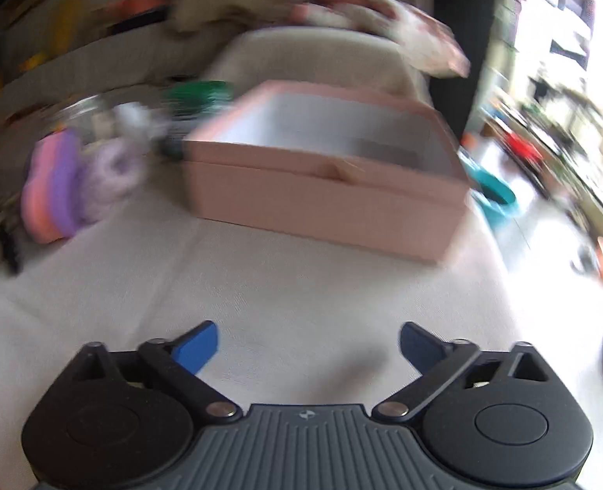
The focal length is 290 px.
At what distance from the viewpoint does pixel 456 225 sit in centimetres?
17.1

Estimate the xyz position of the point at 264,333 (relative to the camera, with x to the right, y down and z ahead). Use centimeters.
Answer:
(-2.0, 4.8, 15.4)

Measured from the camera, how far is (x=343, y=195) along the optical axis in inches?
7.01

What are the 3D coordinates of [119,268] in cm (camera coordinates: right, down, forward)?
(-13.1, 1.6, 18.0)

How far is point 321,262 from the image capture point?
7.60 inches

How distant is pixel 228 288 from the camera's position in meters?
0.175

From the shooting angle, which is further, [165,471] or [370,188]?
[370,188]

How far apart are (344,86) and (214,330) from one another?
355 mm

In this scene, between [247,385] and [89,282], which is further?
[89,282]

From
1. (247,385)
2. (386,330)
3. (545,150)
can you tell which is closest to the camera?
(247,385)

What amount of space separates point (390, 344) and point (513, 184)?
1983mm

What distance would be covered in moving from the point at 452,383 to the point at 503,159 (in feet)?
8.079

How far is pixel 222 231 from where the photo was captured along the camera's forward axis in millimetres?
212

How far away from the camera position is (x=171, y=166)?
0.917 feet

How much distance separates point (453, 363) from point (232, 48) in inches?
17.33

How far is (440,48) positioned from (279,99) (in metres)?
0.405

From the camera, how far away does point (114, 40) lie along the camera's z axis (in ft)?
2.625

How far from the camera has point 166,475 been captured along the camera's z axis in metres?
0.034

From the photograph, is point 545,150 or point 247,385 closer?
point 247,385

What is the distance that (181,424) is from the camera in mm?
48

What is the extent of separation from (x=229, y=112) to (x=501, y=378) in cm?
24.7

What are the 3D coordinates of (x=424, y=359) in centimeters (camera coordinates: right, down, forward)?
(4.8, 4.4, 10.0)

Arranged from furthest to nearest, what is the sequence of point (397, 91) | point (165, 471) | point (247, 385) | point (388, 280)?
1. point (397, 91)
2. point (388, 280)
3. point (247, 385)
4. point (165, 471)
